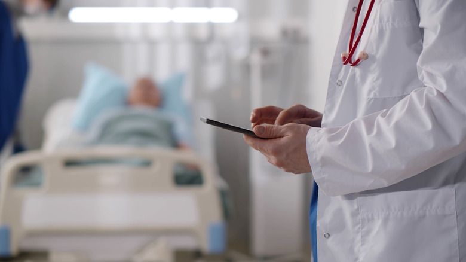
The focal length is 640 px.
| the lab coat cuff near (315, 159) depth (from camera) | 1.46 metres |
| the blue plastic bed part near (217, 237) camera range | 2.35 metres |
| pixel (231, 68)-the white bed panel near (110, 210) closer to camera | The white bed panel near (110, 210) |
| which farther the black tablet near (229, 127) vs the blue pillow near (98, 95) | The blue pillow |
